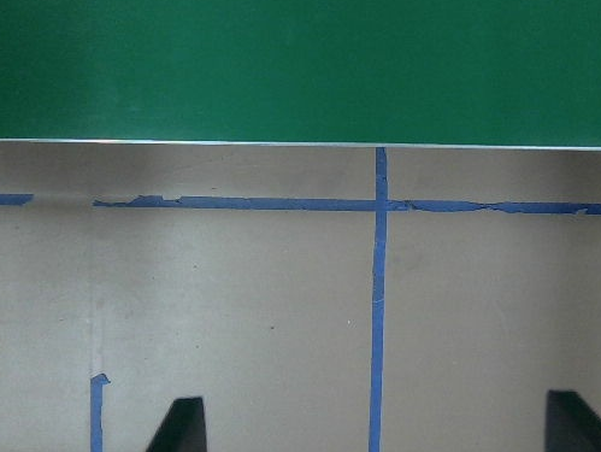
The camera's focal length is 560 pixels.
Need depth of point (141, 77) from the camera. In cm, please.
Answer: Its depth is about 41.1 cm.
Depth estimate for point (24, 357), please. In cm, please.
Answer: The camera is 51.1 cm from point (24, 357).
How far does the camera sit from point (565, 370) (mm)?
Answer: The depth is 498 mm.
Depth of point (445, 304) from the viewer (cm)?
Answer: Point (445, 304) sits about 49.6 cm away.
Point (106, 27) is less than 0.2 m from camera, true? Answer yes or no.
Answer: no
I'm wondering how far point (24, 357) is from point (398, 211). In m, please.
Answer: roughly 0.354 m
